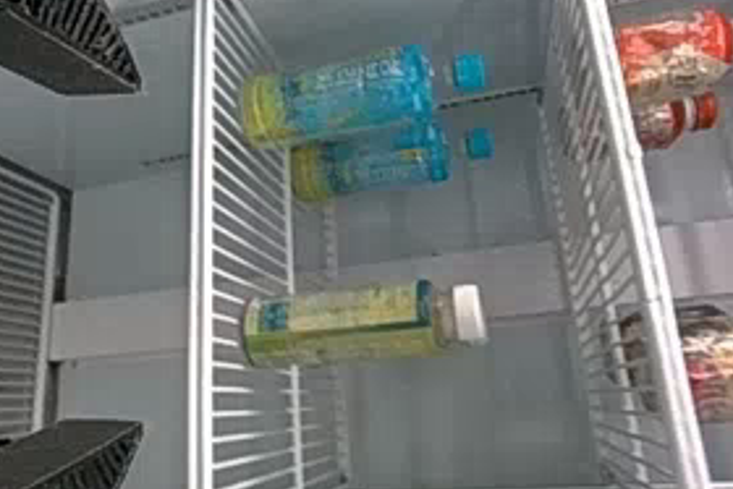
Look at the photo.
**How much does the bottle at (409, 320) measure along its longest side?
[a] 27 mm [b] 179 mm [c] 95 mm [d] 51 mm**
b

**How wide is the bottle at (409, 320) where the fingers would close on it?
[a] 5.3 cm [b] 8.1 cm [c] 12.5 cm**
a

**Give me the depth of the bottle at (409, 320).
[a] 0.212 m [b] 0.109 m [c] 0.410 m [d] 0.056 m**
c

